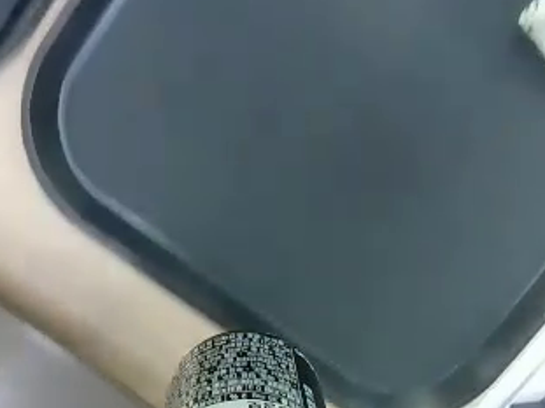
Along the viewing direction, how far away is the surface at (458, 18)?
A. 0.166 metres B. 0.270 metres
B
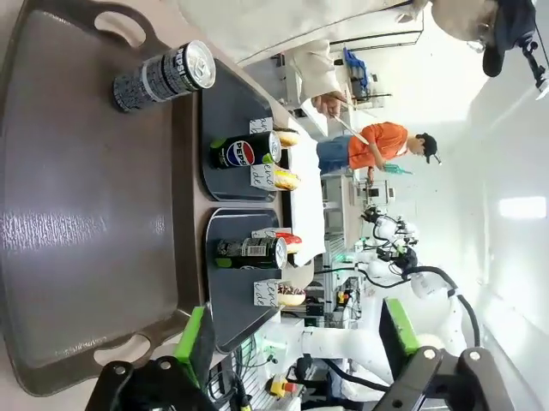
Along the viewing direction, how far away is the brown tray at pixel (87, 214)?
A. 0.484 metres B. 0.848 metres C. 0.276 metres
C
